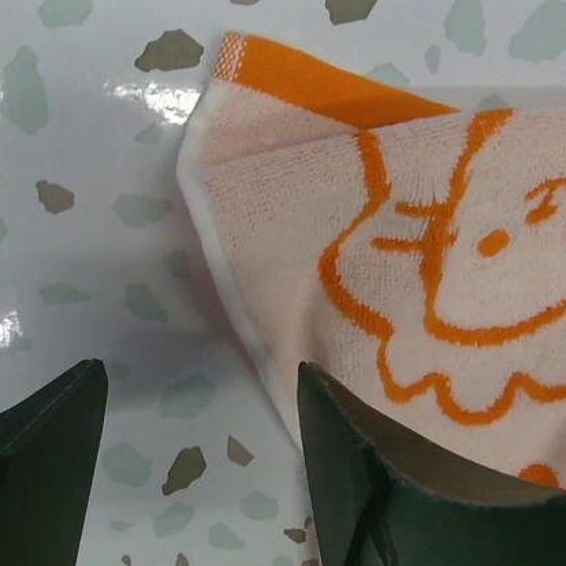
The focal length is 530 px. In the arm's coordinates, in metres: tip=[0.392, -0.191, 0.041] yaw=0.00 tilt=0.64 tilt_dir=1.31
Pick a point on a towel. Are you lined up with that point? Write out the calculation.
Towel: pixel (458, 260)
Where the gripper would land if lowered straight down: (187, 343)
Gap right in the image ≈ 0.089 m
Gap up in the image ≈ 0.027 m
Image right, in the arm's axes = (cos(yaw), sin(yaw)) = (cos(0.00), sin(0.00)) = (1.000, 0.000)
Image up, in the arm's axes = (-sin(yaw), cos(yaw)) = (0.000, 1.000)
Move = gap right × image right + gap up × image up = 0.089 × (1.000, 0.000) + 0.027 × (0.000, 1.000) = (0.089, 0.027) m
New position = tip + move = (0.392, -0.191) + (0.089, 0.027) = (0.481, -0.164) m
Length of the move = √(0.089² + 0.027²) = 0.093 m
Lined up (within 0.02 m)? 0.093 ≥ 0.02, so no
